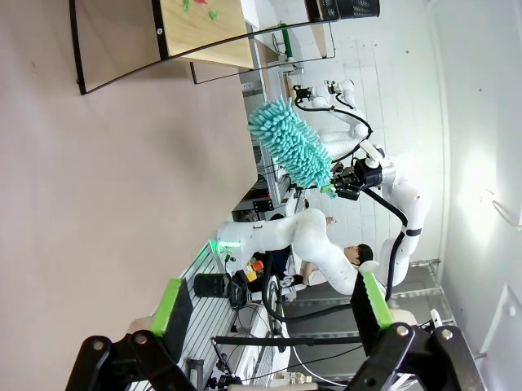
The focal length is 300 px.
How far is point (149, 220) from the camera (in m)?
0.503
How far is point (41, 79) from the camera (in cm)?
27.9
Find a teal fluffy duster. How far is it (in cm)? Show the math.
Position in the image: (294, 146)
Opposite edges: (275, 160), (313, 131)
Apparent size = √((313 − 275)² + (160 − 131)²) = 48 px
True size ≈ 10.7 cm
Depth = focal length × true size / apparent size = 300 × 10.7 / 48 = 66.9 cm
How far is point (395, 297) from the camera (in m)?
3.210
